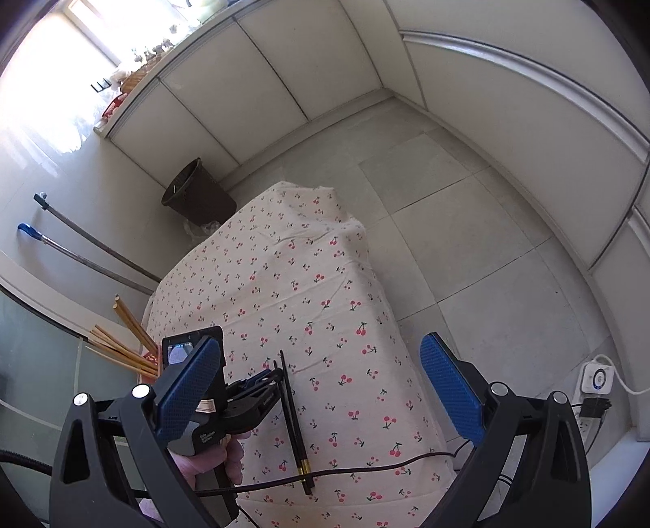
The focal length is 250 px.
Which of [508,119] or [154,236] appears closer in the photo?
[508,119]

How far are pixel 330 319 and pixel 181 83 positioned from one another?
1.110 meters

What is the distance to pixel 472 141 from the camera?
0.570 metres

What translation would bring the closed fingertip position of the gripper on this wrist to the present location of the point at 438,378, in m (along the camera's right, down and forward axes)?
(0.050, 0.011, -0.037)

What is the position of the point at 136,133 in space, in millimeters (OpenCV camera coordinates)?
(-870, -640, 809)

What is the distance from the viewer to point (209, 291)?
0.472 meters

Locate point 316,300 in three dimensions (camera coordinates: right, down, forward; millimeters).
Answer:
(-6, 45, 353)

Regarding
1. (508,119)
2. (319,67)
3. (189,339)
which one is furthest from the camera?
(319,67)

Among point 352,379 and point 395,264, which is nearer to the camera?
point 352,379

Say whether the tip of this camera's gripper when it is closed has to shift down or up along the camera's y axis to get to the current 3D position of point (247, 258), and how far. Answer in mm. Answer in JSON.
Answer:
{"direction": "up", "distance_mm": 55}

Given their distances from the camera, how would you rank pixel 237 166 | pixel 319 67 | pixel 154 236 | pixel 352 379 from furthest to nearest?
pixel 237 166, pixel 154 236, pixel 319 67, pixel 352 379

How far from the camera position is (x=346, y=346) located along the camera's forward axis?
0.299m

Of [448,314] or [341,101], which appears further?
[341,101]

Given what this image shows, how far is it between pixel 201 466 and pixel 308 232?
1.203 feet

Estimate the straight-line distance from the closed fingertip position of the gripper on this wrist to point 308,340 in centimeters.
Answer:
20.9

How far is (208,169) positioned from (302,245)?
98.6cm

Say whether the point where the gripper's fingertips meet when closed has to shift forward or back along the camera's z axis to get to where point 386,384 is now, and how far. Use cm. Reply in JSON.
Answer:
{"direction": "forward", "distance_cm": 12.3}

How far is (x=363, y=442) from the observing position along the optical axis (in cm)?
23.0

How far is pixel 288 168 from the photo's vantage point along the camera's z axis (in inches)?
42.21

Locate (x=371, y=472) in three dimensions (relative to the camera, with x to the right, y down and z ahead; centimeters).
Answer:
(5.6, 22.8, 20.6)

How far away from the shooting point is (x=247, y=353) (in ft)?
1.196

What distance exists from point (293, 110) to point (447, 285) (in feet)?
3.194

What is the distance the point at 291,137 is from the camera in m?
1.087

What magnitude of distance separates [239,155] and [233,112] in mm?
233

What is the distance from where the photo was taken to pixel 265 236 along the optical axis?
0.466 meters

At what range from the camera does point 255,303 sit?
402mm

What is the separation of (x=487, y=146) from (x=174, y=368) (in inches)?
29.57
